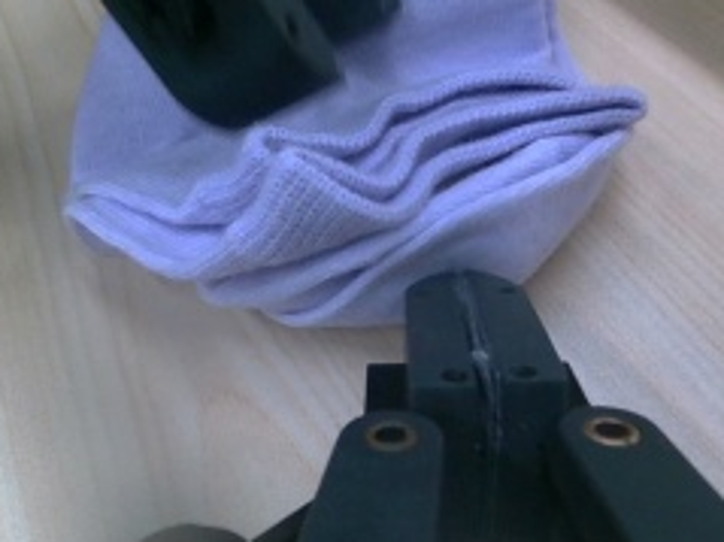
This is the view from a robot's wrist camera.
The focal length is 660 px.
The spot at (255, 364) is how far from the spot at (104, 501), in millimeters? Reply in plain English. Somewhere around 33 millimeters.
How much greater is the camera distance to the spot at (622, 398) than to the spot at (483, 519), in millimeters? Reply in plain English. Just about 35 millimeters.
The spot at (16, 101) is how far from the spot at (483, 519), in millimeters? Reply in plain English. The distance is about 159 millimeters.
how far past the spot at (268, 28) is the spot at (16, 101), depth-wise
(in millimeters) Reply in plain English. Something like 82 millimeters.
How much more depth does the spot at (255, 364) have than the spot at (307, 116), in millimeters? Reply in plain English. About 21 millimeters further away.
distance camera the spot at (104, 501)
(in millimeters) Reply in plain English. 111 millimeters or so.
